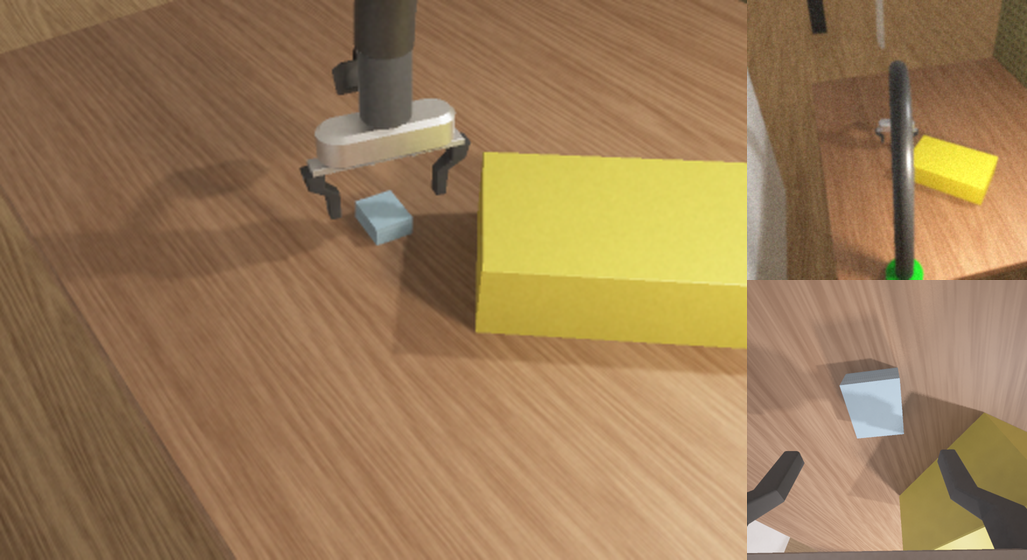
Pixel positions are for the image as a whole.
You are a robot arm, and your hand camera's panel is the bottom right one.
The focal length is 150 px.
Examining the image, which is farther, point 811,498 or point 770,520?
point 770,520

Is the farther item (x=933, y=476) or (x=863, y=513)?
(x=863, y=513)

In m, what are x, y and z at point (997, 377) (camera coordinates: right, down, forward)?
(0.077, -0.030, 0.107)

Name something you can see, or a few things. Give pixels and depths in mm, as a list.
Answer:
- block [874,402]: 97 mm

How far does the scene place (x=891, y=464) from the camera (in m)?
0.165

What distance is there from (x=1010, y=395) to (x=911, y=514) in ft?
0.482

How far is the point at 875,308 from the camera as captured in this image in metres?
0.083

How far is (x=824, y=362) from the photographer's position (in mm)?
100

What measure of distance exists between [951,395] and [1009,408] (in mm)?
51

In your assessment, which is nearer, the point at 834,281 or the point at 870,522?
the point at 834,281

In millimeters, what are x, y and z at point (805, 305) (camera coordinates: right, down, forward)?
(-43, -61, 82)

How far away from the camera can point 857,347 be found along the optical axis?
0.311 ft

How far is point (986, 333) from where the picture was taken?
90 mm

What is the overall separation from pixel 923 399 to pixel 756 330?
11.3cm

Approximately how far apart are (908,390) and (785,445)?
12.5 centimetres

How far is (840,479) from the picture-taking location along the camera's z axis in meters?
0.181

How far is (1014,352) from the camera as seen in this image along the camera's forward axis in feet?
0.318

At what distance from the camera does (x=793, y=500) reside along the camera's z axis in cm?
21.1
